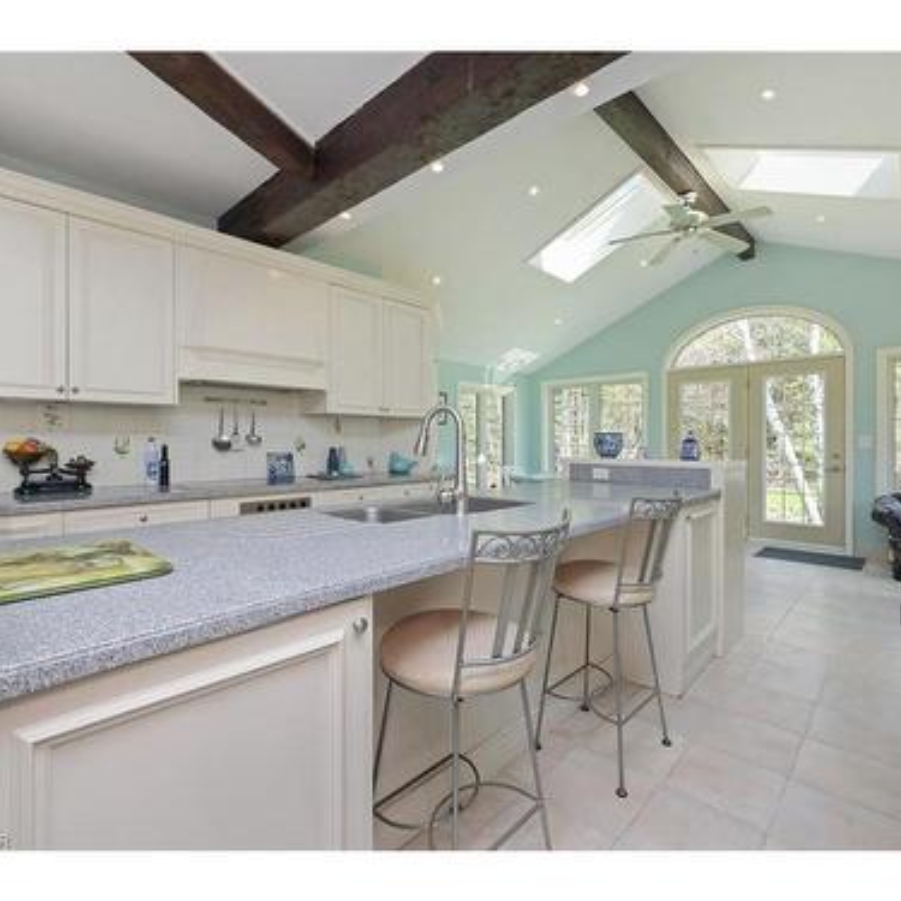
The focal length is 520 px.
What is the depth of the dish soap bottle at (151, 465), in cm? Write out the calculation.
Endpoints: (151, 436), (151, 486)
Physical size: about 29.2 cm
Apparent size = 486 - 436 = 50 px
Depth = focal length * physical size / apparent size = 520 * 29.2 / 50 = 303.7 cm
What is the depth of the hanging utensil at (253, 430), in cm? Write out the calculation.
Endpoints: (250, 411), (259, 446)
Physical size: about 24.5 cm
Apparent size = sqrt((259 - 250)^2 + (446 - 411)^2) = 36 px
Depth = focal length * physical size / apparent size = 520 * 24.5 / 36 = 353.9 cm
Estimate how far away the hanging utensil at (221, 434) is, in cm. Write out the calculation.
Endpoints: (219, 407), (228, 452)
Physical size: about 29.7 cm
Apparent size = sqrt((228 - 219)^2 + (452 - 407)^2) = 46 px
Depth = focal length * physical size / apparent size = 520 * 29.7 / 46 = 335.7 cm
